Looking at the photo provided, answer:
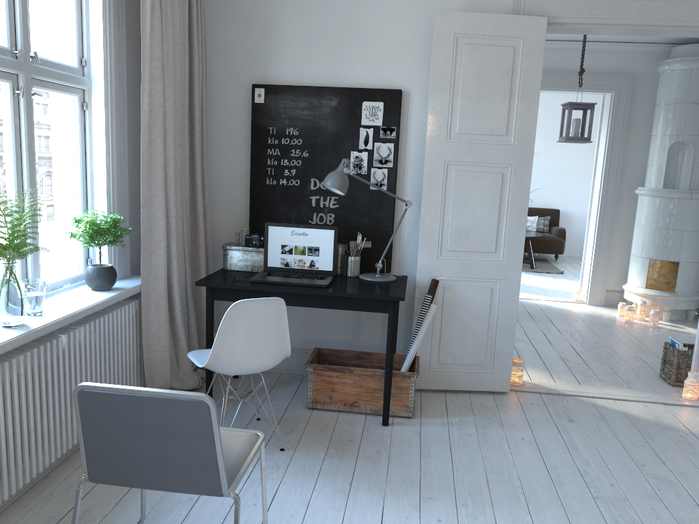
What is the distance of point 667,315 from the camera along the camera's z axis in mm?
6187

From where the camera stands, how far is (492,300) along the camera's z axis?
3861 millimetres

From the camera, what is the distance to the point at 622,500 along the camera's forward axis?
9.04ft

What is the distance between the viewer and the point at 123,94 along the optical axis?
326 cm

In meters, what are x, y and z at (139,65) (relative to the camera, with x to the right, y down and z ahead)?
(-1.20, -1.19, 3.46)

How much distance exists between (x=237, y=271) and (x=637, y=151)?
4.90 m

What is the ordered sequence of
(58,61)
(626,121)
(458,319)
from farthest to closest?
1. (626,121)
2. (458,319)
3. (58,61)

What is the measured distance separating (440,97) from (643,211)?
3670 mm

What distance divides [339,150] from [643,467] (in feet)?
8.13

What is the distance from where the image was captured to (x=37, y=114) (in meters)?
2.78

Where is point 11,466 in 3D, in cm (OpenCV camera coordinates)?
(-131, 75, 234)

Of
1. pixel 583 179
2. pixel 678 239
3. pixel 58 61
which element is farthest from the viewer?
pixel 583 179

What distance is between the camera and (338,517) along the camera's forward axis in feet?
8.24

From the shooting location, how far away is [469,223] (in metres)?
3.76

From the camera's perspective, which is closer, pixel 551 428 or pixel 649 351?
pixel 551 428

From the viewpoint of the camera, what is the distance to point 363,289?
11.1 ft

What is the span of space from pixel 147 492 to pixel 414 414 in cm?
159

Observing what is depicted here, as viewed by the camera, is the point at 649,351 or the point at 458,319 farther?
the point at 649,351

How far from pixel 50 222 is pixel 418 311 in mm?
2150

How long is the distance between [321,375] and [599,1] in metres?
2.73

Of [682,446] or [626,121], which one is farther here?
[626,121]

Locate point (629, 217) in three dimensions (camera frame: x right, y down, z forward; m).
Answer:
(3.08, -0.61, 6.66)

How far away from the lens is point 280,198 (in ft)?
12.9
